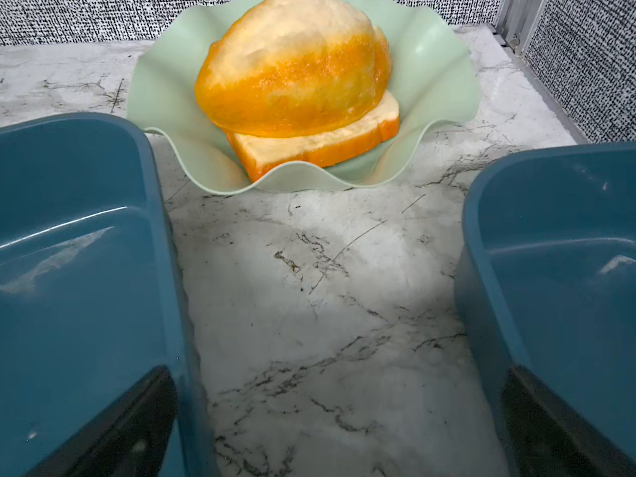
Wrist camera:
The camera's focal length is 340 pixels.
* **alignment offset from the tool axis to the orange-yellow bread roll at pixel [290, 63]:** 32 millimetres to the left; 68 millimetres up.
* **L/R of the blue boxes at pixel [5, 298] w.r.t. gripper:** Left.
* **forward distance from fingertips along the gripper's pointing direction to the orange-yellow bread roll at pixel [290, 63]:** 140 millimetres.
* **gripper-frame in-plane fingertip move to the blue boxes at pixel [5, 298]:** 187 millimetres to the left; 39 millimetres down.
